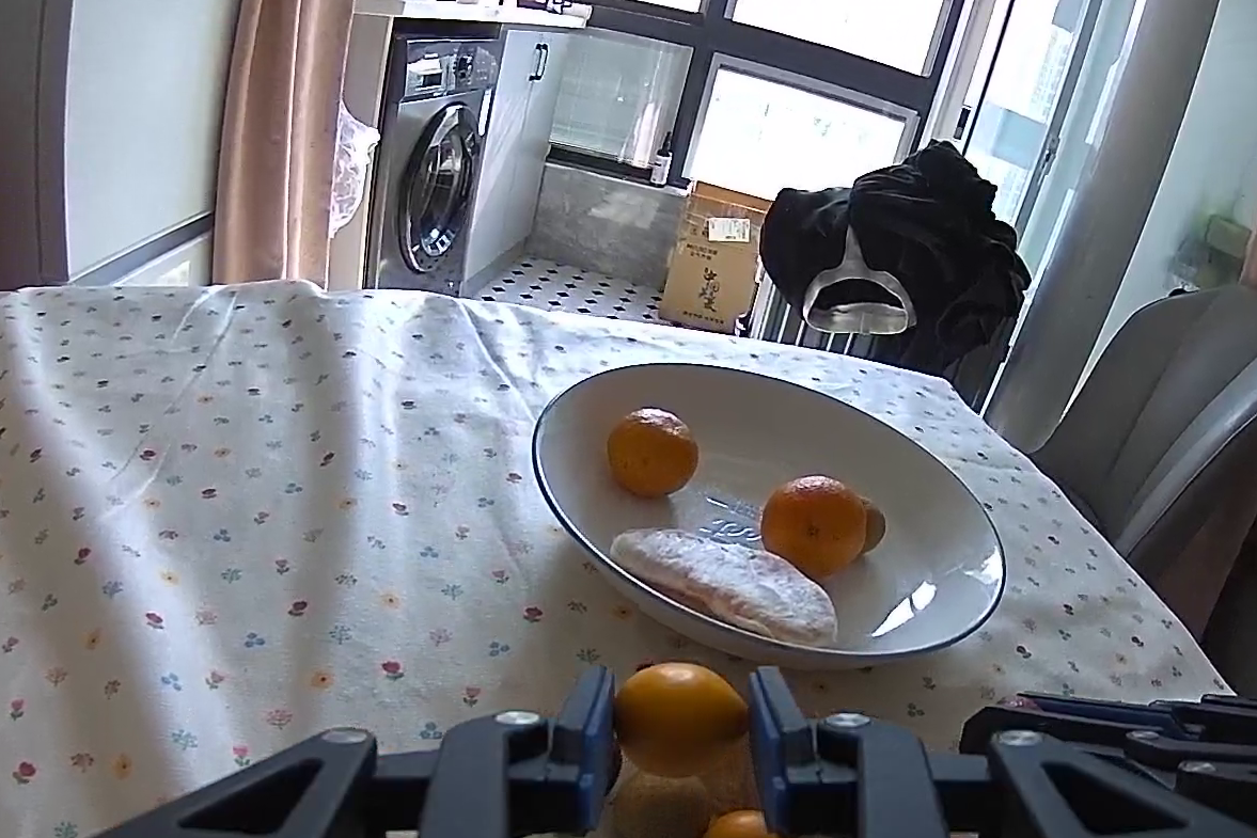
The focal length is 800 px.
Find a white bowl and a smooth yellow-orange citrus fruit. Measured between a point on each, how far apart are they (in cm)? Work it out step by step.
White bowl: at (928, 586), depth ≈ 33.7 cm
Smooth yellow-orange citrus fruit: at (649, 446), depth ≈ 34.0 cm
Difference in the image plane ≈ 13.6 cm
Depth difference = 34.0 − 33.7 = 0.3 cm
Total distance = √(difference in the image plane² + depth difference²) = √(13.6² + 0.3²) = 13.6 cm
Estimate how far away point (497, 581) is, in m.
0.30
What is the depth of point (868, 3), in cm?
230.2
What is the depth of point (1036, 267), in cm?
143.8
